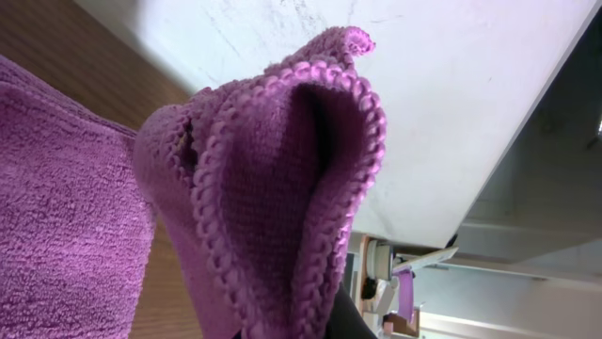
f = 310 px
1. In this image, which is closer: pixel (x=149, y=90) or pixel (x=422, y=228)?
pixel (x=149, y=90)
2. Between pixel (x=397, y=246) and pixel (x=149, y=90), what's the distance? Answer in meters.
1.49
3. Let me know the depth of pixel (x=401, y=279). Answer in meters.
1.78
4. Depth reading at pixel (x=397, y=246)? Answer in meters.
1.56
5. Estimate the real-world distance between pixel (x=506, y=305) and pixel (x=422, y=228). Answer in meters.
1.90
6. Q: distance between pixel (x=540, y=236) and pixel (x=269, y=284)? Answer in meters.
2.17
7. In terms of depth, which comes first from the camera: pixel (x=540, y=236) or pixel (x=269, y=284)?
pixel (x=269, y=284)
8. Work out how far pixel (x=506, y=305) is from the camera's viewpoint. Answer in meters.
2.36
